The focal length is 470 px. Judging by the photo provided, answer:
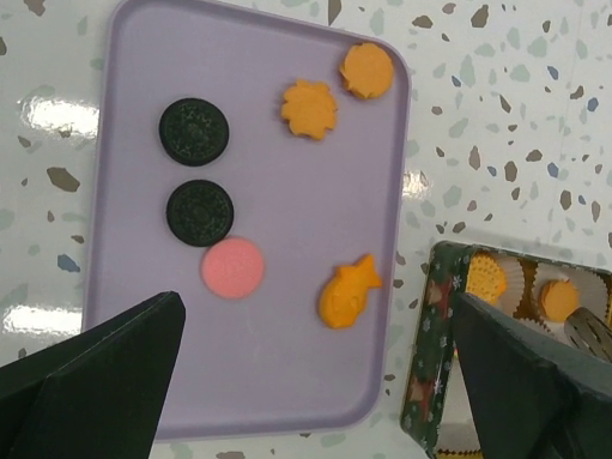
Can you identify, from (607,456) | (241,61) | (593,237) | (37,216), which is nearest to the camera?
(607,456)

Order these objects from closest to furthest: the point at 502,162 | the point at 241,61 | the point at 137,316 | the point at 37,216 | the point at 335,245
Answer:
the point at 137,316 < the point at 37,216 < the point at 241,61 < the point at 335,245 < the point at 502,162

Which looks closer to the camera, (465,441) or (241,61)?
(241,61)

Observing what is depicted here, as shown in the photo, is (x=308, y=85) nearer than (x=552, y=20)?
Yes

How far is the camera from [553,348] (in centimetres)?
9.2

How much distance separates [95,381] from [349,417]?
314 millimetres

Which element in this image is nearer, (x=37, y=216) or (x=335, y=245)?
(x=37, y=216)

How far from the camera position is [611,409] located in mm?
61

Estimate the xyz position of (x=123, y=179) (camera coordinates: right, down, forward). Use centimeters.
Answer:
(-12.2, -3.4, 32.3)

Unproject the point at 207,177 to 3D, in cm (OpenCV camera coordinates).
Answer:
(-6.9, -3.7, 33.7)

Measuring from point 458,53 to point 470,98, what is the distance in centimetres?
4.0

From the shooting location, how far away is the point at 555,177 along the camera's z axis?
0.425m

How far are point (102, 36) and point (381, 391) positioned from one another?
335mm

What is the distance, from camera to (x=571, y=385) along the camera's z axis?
7.3 centimetres

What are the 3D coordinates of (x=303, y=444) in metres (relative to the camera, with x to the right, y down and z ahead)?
(-0.001, 0.170, 0.372)

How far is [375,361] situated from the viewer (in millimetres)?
379

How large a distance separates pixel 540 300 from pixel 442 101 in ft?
0.653

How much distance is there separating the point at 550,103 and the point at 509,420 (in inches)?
15.85

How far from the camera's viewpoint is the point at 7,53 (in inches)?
11.94

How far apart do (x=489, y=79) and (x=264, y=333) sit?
0.289 m

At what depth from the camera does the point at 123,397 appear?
0.110 m

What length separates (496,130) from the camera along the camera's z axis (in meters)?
0.404

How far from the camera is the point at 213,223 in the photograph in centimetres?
32.8
